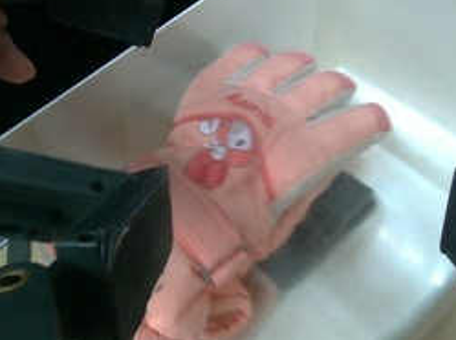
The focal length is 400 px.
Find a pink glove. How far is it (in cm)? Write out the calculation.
Location: (251, 159)
Opposite edges: (158, 150), (282, 241)
Size in the image = √((282 - 158)² + (241 - 150)²) = 154 px
Actual size ≈ 8.3 cm
Distance = focal length · actual size / size in the image = 400 · 8.3 / 154 = 21.6 cm
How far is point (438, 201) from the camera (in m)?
0.288
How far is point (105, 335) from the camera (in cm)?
6.9
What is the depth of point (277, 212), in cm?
21.0
